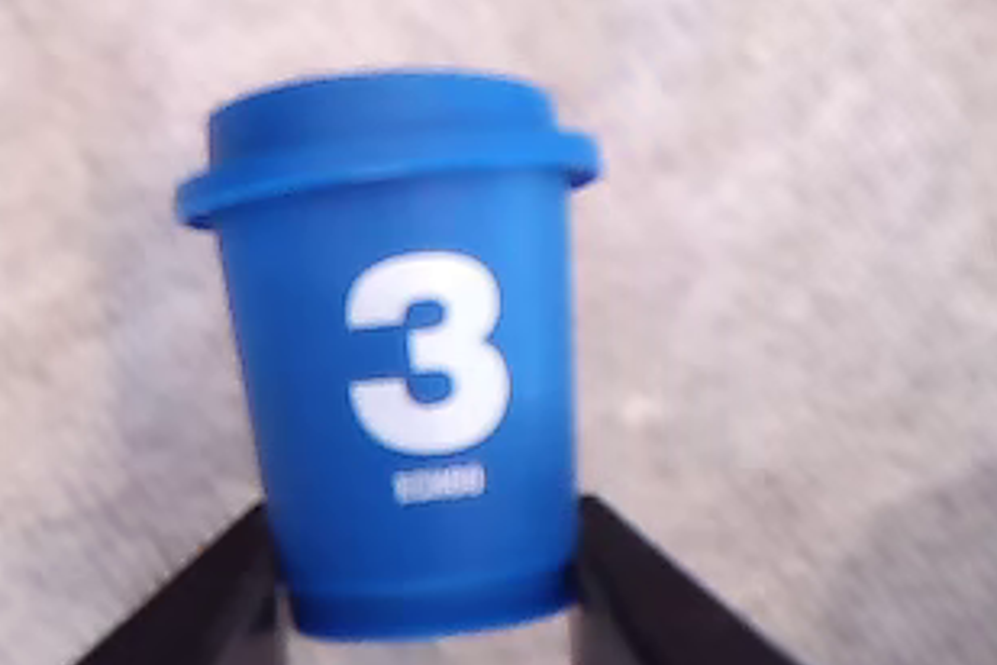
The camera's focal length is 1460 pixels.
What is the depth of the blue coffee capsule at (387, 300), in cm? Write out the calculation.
Real span ≈ 4.3 cm
Edge pixels: (387, 72), (387, 640)
Apparent span = 640 - 72 = 568 px
Distance = focal length * real span / apparent span = 1460 * 4.3 / 568 = 11.1 cm
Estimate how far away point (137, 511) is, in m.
0.16
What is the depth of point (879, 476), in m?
0.17
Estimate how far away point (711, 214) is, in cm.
17.2
